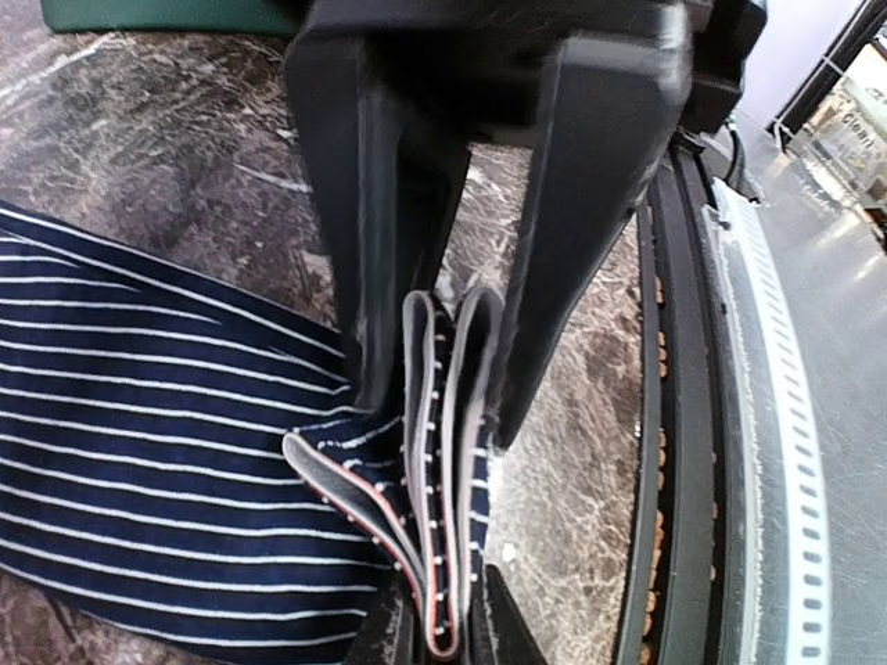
- approach-axis distance from the gripper tips to the underwear (inches): 0.4
- L/R of the underwear w.r.t. gripper: left
- wrist frame vert delta from the tool axis to the underwear (inches; use signs: + is down): -0.5
